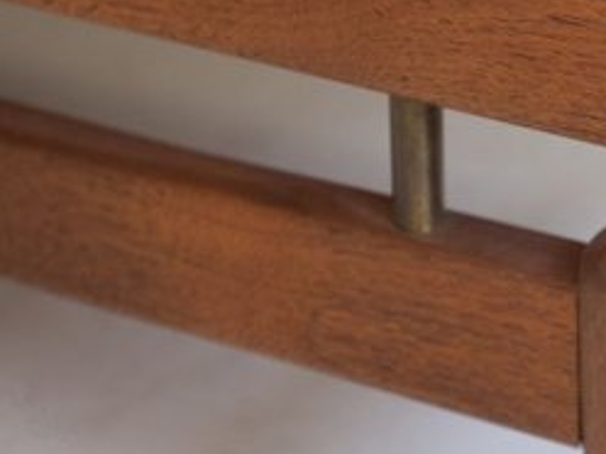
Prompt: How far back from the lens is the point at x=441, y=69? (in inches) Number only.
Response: 37.8

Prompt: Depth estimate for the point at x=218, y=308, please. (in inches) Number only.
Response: 42.2

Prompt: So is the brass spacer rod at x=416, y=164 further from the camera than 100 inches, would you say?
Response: No

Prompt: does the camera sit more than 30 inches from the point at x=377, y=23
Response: Yes

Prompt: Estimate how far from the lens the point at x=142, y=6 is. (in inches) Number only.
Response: 39.7

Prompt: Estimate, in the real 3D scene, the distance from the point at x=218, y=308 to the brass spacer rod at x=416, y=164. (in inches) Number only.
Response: 3.3

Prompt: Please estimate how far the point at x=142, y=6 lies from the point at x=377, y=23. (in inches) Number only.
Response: 3.2

